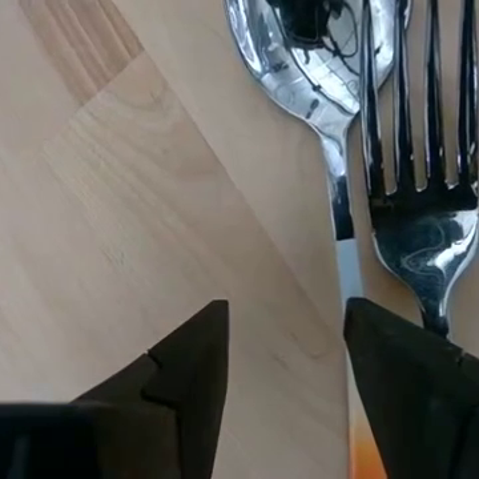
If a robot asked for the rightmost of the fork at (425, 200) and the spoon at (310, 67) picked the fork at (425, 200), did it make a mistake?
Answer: No
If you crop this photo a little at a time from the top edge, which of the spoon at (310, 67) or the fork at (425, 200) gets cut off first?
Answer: The spoon
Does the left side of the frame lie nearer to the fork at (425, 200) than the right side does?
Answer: No
